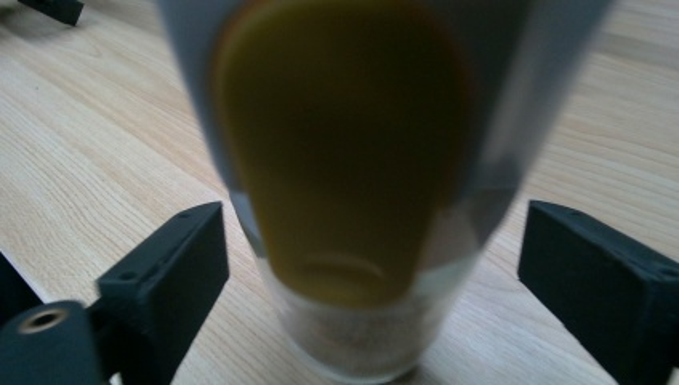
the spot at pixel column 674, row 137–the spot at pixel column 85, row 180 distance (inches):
14
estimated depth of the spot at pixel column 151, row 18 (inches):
14
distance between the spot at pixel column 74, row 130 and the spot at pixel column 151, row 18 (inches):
6
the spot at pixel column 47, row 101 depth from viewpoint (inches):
10
